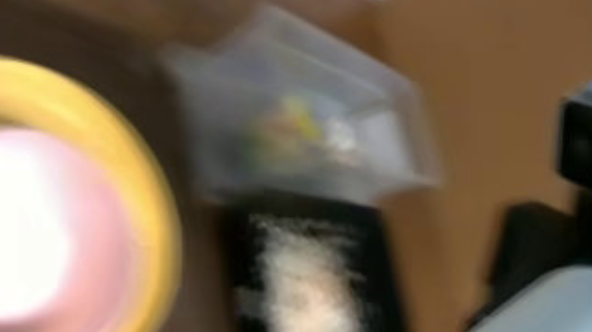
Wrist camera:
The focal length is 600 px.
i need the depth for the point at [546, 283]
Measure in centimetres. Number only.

19.9

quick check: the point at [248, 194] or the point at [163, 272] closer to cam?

point at [163, 272]

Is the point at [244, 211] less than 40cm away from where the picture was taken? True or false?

false

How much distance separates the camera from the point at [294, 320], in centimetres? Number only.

55.3

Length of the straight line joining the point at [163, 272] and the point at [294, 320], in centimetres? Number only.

18.2

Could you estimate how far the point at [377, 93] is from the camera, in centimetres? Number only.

72.8

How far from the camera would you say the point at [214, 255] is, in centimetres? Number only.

50.2

